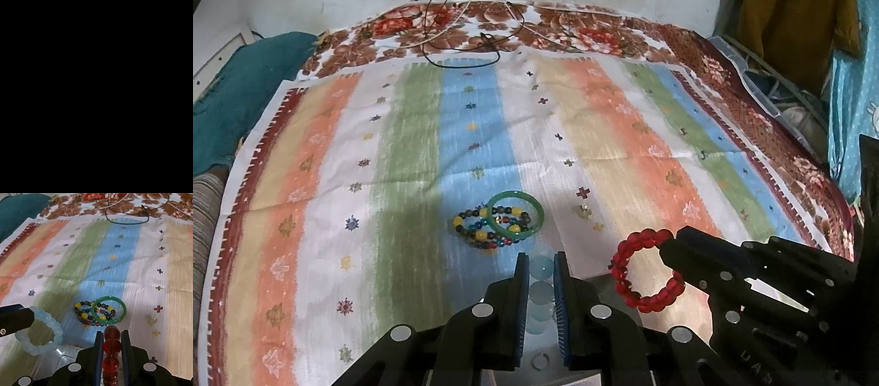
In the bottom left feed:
From the viewpoint of this photo, pixel column 15, row 325 is 4.8 in away.
Pixel column 136, row 228 lies at roughly 22.4 in from the camera.
Measured from the camera, pixel column 96, row 285 is 15.8 in away.
Between pixel column 121, row 215 and pixel column 59, row 208, the one that lies farther from the camera is pixel column 59, row 208.
Between pixel column 64, row 194 and pixel column 39, row 276, the one closer to the camera is pixel column 39, row 276.
